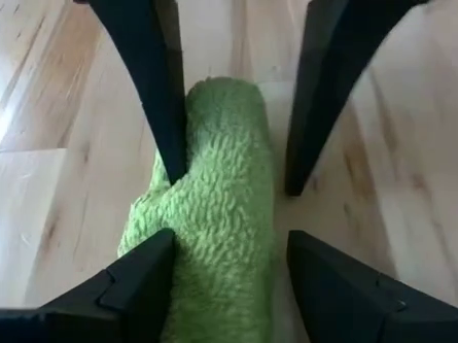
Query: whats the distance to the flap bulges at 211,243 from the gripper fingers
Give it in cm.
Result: ~1.6 centimetres
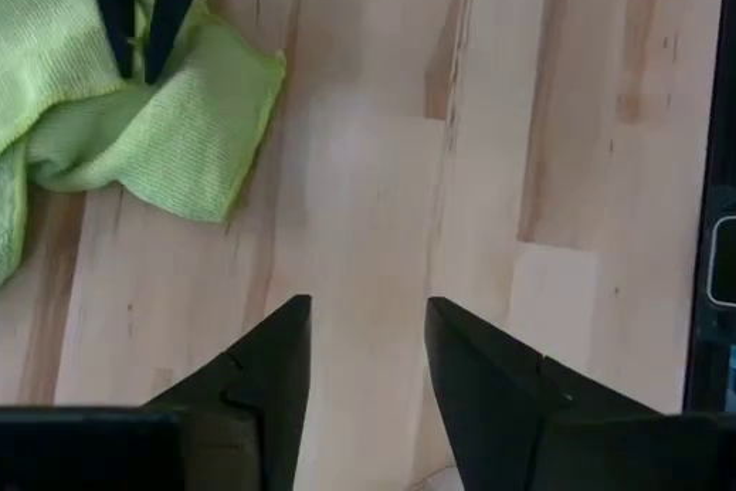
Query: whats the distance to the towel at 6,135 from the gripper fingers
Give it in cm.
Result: ~21.2 centimetres
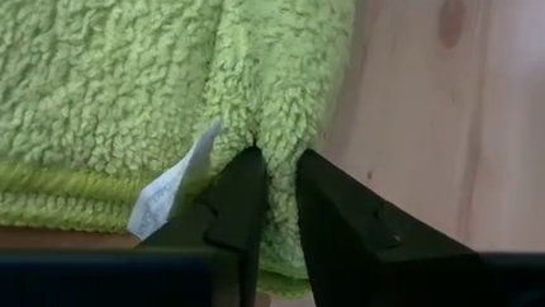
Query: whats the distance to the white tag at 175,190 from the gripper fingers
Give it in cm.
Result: ~3.2 centimetres
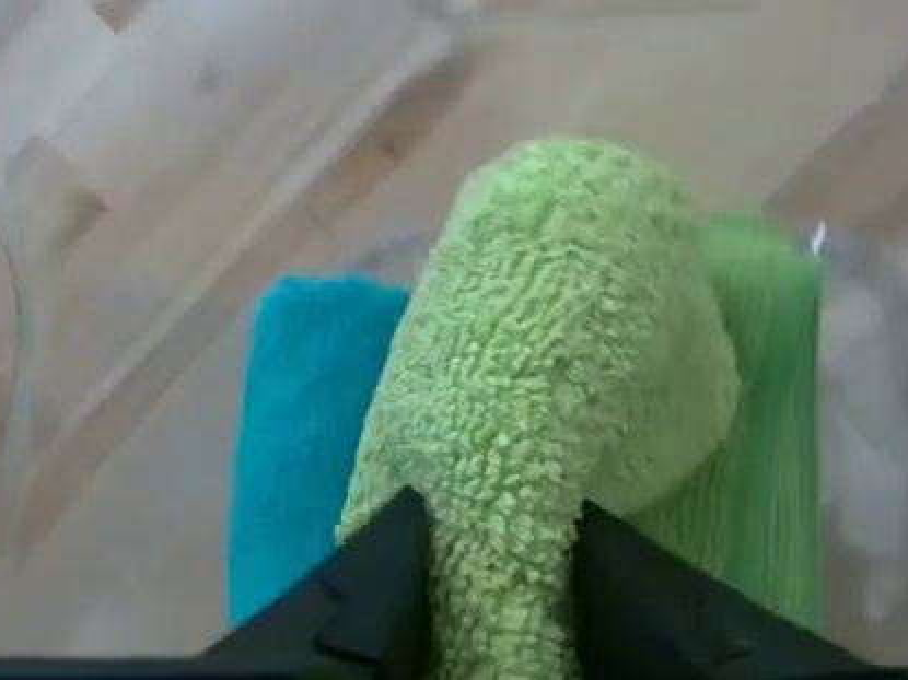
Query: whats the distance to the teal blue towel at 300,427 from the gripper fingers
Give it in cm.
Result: ~4.4 centimetres
